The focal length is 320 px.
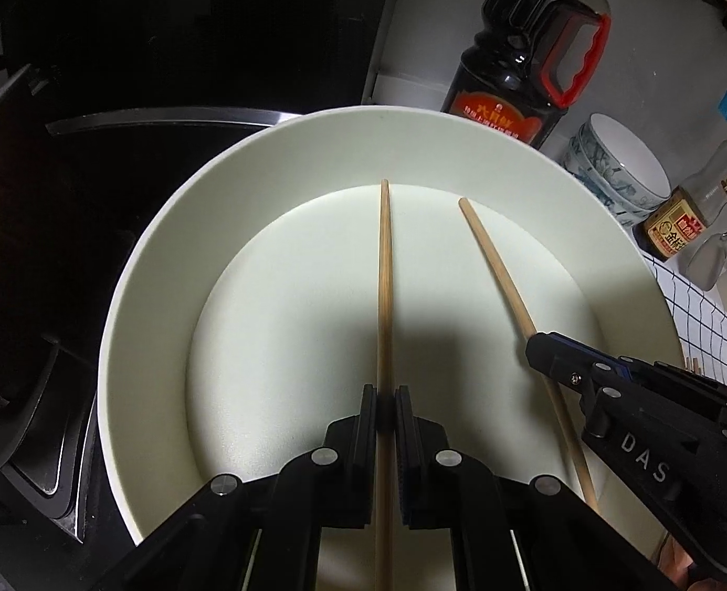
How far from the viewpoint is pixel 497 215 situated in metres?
0.216

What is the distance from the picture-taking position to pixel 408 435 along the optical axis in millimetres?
87

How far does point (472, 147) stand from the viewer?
18.6 centimetres

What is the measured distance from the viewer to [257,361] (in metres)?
0.144

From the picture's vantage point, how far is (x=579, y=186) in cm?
17.1

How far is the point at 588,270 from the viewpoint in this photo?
19.1cm

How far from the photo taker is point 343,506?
63mm

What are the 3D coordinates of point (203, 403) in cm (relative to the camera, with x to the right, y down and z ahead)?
(-7.5, 4.9, 13.0)

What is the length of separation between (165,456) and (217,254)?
0.099 m

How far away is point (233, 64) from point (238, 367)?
10.37 inches

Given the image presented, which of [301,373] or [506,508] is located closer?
[506,508]

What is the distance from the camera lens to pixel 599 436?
7.5 centimetres

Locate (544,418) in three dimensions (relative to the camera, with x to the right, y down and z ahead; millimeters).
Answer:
(101, 68, 151)

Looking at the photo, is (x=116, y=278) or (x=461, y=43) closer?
(x=116, y=278)

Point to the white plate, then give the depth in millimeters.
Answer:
(149, 278), 106 millimeters

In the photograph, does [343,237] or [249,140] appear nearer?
[249,140]

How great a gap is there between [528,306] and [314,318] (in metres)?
0.133

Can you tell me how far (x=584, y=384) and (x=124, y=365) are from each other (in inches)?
6.78
